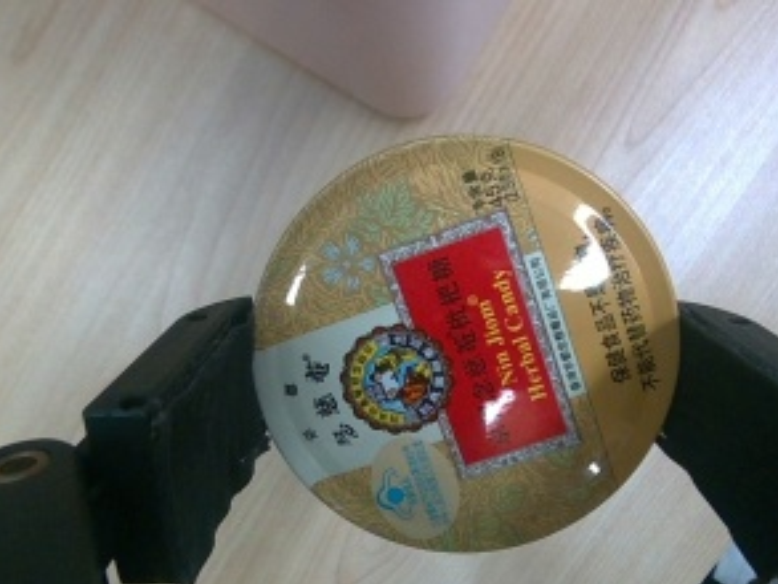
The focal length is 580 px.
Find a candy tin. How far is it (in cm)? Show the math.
Location: (466, 354)
Edges: (256, 343), (678, 343)
Size in the image = 678 - 256 = 422 px
Real size ≈ 6.7 cm
Depth = focal length × real size / size in the image = 580 × 6.7 / 422 = 9.2 cm
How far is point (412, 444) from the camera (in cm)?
9.2
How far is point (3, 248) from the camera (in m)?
0.241
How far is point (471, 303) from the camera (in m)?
0.088
